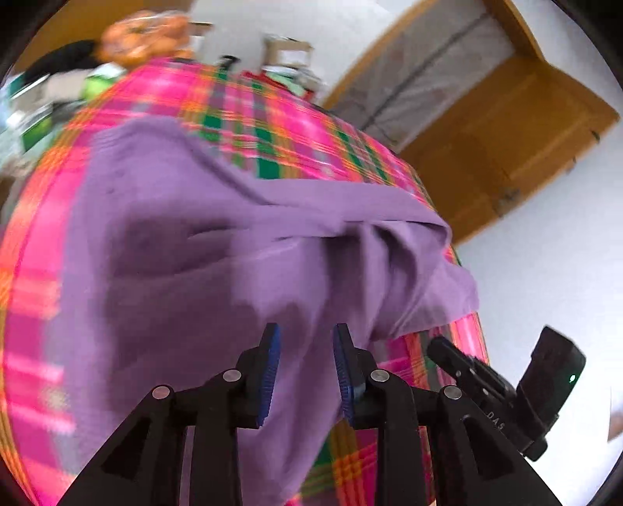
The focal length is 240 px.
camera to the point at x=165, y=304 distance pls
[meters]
About 0.120 meters
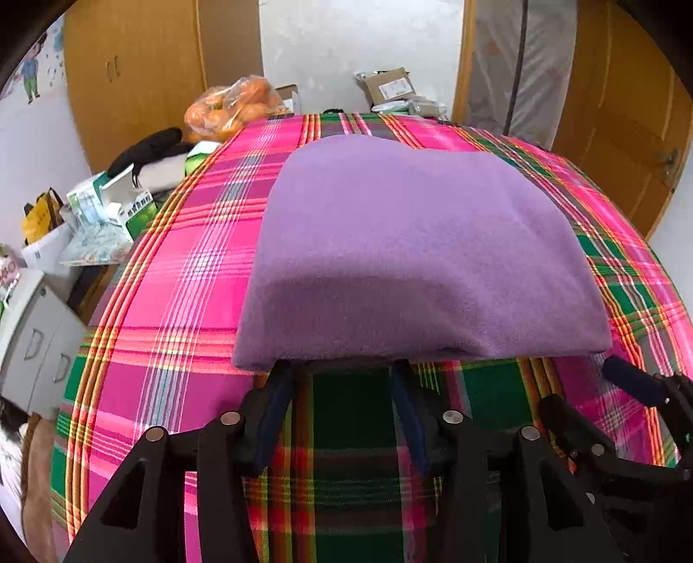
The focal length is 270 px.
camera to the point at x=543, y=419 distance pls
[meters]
About 0.103 meters
